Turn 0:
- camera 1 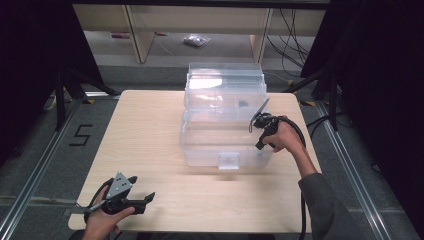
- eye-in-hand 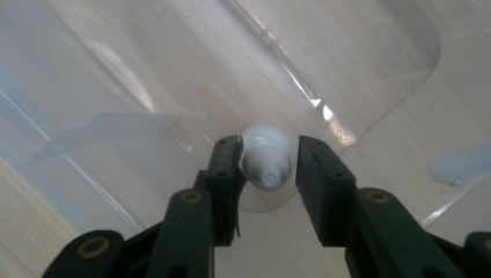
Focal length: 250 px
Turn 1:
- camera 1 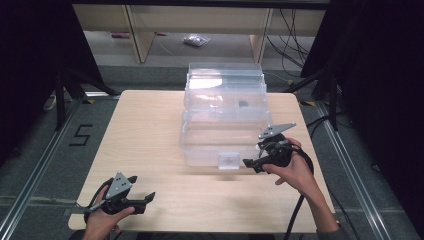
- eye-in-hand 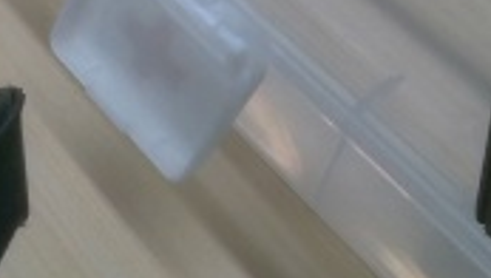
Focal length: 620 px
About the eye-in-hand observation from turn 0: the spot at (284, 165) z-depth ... 93 millimeters
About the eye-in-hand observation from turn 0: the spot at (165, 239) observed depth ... 54 millimeters
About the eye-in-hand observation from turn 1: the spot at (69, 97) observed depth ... 251 millimeters
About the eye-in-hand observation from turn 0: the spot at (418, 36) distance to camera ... 165 millimeters
